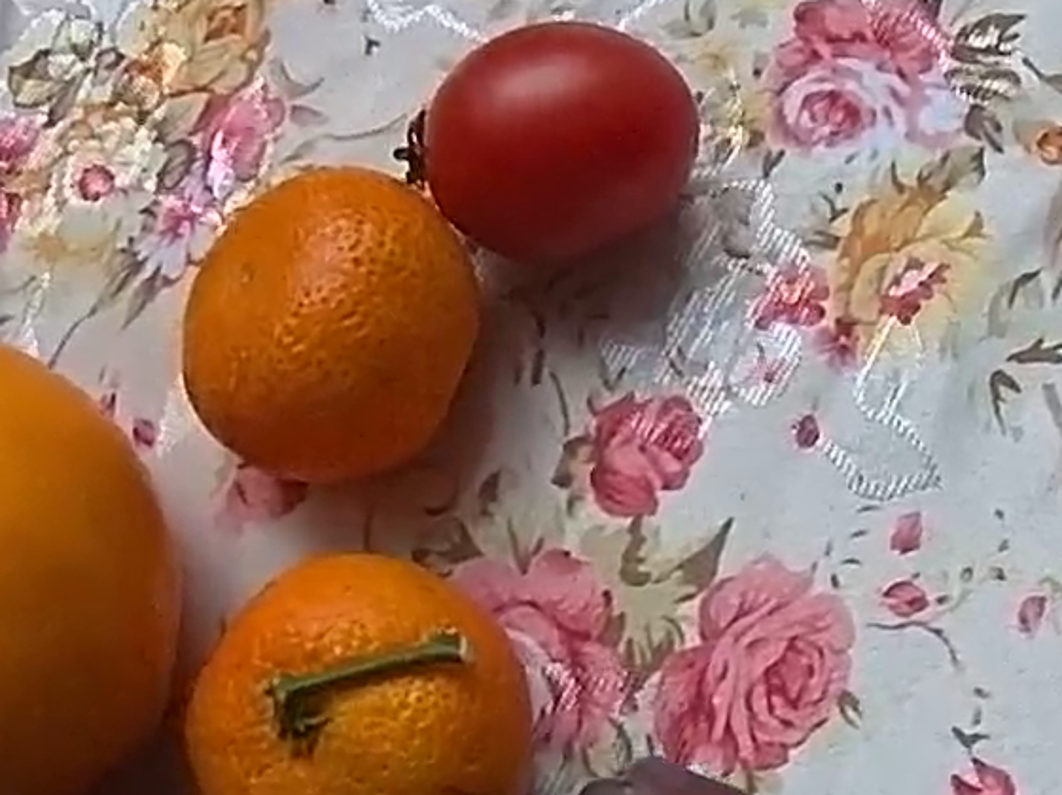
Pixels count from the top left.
Query: How much is the width of the red tomato at (566, 133) (inches)? Digits only.
Result: 1.4
Query: Looking at this photo, what's the depth of the red tomato at (566, 133) (inches)? Digits only.
Result: 6.7
